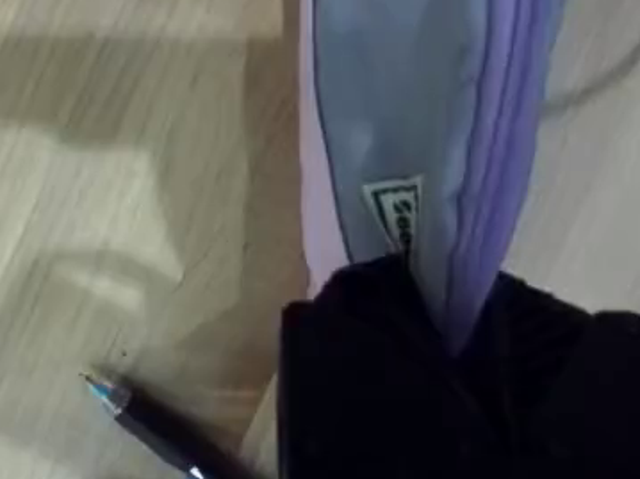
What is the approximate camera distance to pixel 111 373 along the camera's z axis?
23.4 centimetres

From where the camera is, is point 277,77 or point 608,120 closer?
point 277,77

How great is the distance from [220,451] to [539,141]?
178 millimetres

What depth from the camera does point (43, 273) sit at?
22.3cm

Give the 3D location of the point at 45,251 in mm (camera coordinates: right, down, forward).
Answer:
(-97, 4, 222)

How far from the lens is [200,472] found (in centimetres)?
24.1

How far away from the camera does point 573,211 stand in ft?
0.92

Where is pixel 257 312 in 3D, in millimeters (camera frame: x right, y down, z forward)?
(-24, 28, 247)

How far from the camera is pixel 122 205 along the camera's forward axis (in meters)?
0.23

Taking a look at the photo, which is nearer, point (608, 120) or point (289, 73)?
point (289, 73)

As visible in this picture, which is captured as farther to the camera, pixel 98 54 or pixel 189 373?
pixel 189 373

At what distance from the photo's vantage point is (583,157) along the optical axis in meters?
0.28

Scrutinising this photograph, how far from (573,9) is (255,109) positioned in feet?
0.45

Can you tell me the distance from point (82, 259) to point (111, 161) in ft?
0.12

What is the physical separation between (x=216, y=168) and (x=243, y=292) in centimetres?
4.8

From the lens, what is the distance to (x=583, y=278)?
286 millimetres

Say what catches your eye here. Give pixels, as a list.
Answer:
- zip [485,284]

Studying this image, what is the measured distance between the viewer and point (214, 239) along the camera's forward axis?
0.784ft
